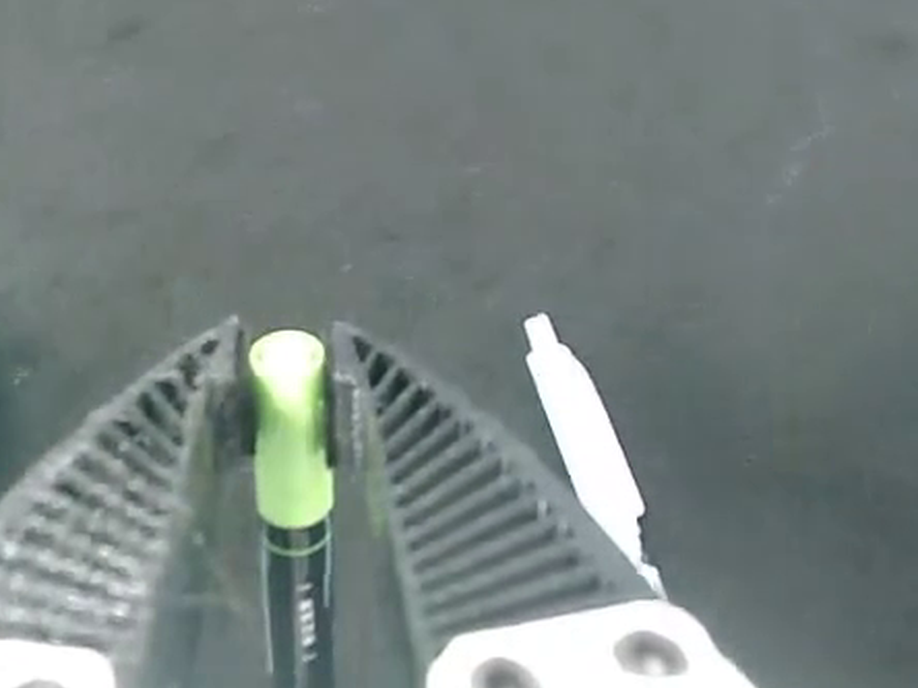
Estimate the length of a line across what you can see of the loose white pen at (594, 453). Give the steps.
True size ≈ 1.6 cm
Opposite edges: (565, 466), (618, 444)
Size in the image = √((618 − 565)² + (466 − 444)²) = 57 px
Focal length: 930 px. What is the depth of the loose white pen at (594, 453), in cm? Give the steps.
Depth = focal length × true size / size in the image = 930 × 1.6 / 57 = 26.1 cm
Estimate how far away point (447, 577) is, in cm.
8.9
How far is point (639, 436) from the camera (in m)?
0.258
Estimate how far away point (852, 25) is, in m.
0.328
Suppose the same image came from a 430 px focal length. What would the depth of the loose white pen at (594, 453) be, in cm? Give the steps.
Depth = focal length × true size / size in the image = 430 × 1.6 / 57 = 12.1 cm
